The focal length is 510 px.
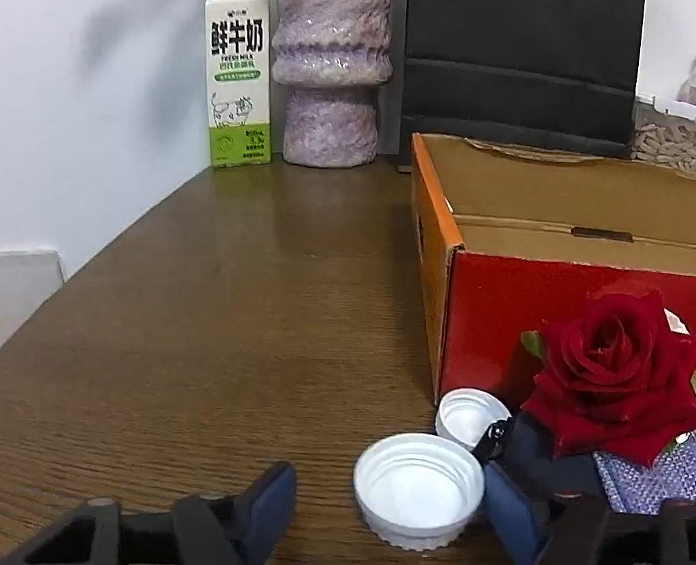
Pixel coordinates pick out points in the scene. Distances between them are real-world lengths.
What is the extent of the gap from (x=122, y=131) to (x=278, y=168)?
30.1 cm

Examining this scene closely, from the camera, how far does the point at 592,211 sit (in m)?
0.382

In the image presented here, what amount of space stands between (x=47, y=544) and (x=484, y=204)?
1.221 ft

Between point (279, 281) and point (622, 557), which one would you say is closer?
point (622, 557)

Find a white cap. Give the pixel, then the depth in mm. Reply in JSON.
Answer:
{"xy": [418, 491], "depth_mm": 144}

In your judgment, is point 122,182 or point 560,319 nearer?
point 560,319

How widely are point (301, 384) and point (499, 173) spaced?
0.244 metres

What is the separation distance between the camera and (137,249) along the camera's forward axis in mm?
367

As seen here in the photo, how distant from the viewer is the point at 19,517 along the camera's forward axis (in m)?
0.148

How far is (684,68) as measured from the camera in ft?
1.758

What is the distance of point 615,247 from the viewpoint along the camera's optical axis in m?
0.368

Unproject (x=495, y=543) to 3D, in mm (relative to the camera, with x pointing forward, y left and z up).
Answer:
(144, -47, -84)

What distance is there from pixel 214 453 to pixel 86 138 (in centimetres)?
68.5

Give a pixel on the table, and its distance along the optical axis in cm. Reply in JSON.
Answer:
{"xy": [192, 334], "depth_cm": 26.0}

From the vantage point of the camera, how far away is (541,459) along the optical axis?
0.465ft

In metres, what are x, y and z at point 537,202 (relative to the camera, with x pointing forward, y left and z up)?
(0.384, -0.149, 0.067)

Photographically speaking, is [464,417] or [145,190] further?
[145,190]

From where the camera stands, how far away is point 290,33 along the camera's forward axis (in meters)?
0.491

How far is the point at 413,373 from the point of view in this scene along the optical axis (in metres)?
0.228
